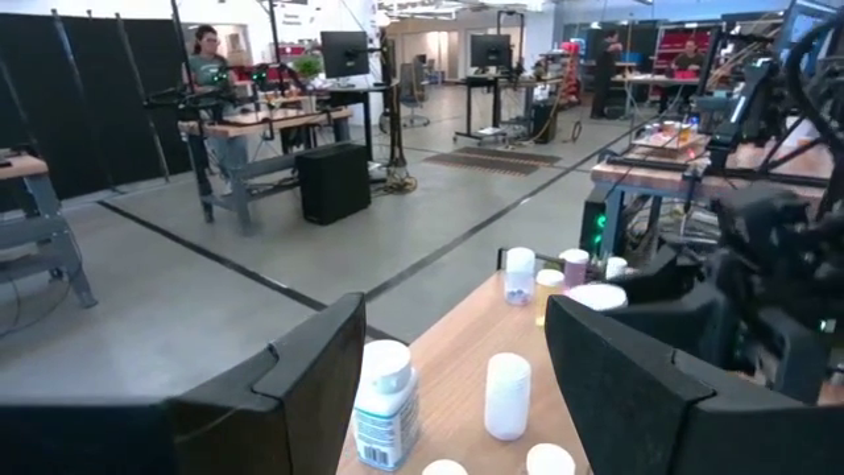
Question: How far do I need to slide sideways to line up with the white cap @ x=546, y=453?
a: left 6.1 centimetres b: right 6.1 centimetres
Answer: b

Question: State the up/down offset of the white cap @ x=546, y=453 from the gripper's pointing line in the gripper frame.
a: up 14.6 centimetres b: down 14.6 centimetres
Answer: b

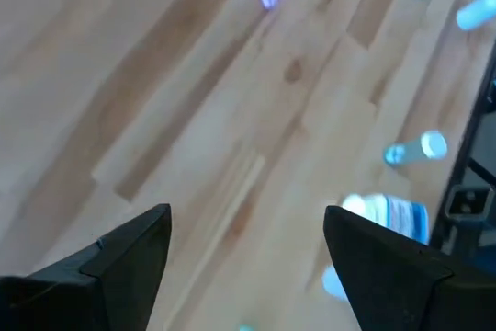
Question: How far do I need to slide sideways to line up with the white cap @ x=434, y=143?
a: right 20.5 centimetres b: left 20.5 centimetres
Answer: a

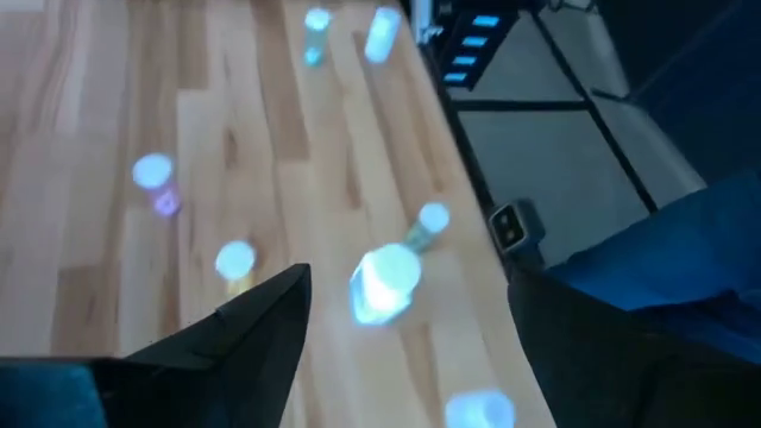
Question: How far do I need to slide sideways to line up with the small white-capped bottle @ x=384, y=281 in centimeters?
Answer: Left 1.0 centimetres

